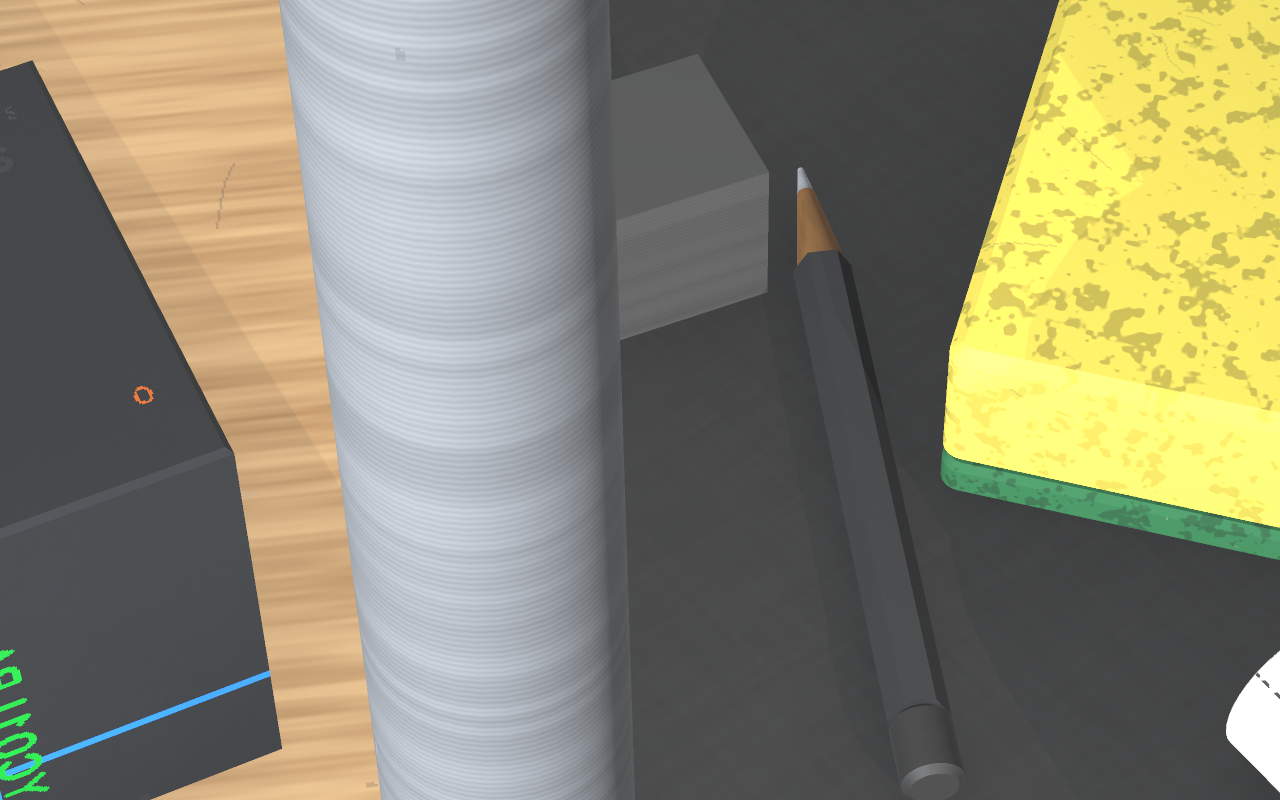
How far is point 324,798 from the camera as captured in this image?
47.4 centimetres

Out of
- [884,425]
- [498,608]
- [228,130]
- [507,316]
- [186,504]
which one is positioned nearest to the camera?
[507,316]

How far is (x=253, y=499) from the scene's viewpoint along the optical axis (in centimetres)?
50.6

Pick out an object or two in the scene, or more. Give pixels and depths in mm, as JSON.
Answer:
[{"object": "pencil", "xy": [874, 512], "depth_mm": 503}]

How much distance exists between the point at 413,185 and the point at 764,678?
10.90 inches

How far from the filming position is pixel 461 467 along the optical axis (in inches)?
9.70

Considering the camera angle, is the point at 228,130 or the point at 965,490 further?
the point at 228,130

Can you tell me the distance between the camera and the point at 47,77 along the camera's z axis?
559 millimetres

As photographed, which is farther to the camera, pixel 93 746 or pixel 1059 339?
pixel 1059 339

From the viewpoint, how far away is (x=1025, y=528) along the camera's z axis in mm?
511

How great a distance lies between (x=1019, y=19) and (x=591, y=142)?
35.4 centimetres

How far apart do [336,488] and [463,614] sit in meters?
0.25

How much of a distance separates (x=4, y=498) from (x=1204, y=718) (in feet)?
0.54

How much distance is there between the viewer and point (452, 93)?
219 mm

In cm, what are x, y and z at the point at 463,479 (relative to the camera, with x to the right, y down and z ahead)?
(-1.2, 0.5, 24.7)

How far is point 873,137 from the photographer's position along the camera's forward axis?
0.56 m

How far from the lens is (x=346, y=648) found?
48.9cm

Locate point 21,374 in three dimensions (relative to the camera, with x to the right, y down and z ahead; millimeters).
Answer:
(-74, -3, 438)
